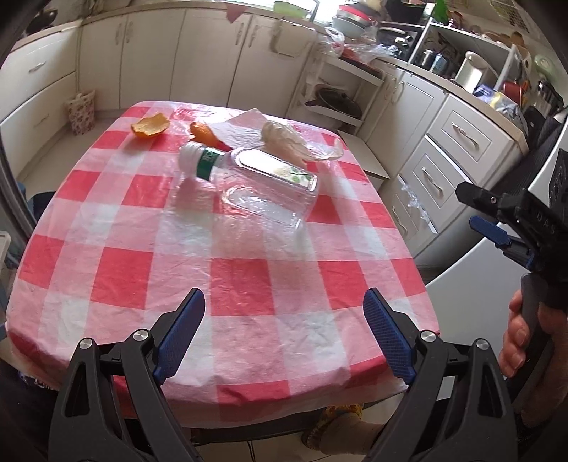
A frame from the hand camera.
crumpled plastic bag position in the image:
(x=287, y=140)
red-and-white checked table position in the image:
(x=227, y=270)
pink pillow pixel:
not in frame
